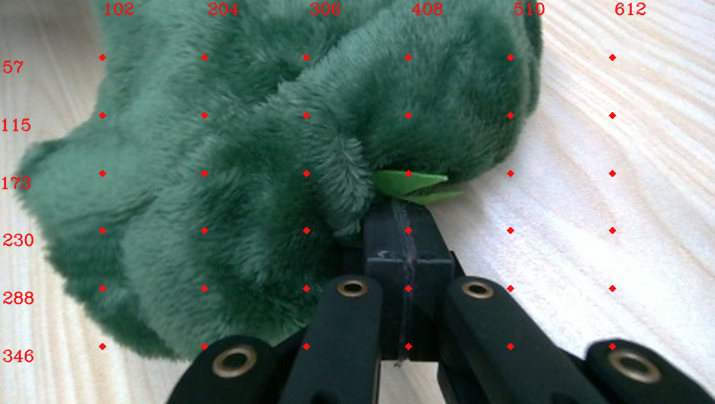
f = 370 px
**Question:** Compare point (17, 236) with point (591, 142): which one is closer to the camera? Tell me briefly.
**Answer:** I'd say point (591, 142).

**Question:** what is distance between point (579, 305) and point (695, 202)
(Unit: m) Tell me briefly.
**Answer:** That's roughly 0.053 metres.

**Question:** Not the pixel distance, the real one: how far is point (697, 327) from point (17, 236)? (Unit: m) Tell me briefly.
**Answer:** Looks like 0.251 metres.

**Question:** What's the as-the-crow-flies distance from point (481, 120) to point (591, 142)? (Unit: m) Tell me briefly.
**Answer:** Estimated: 0.060 metres.

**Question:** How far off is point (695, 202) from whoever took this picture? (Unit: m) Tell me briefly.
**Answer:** About 0.119 metres.

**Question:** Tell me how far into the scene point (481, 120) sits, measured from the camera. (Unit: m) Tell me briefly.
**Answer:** Roughly 0.101 metres.

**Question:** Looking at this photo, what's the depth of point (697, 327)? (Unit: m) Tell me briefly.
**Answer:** Close to 0.105 metres.

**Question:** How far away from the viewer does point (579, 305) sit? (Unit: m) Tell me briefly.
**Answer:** It's about 0.112 metres away.

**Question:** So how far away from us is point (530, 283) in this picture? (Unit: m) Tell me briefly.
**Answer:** Maybe 0.117 metres.

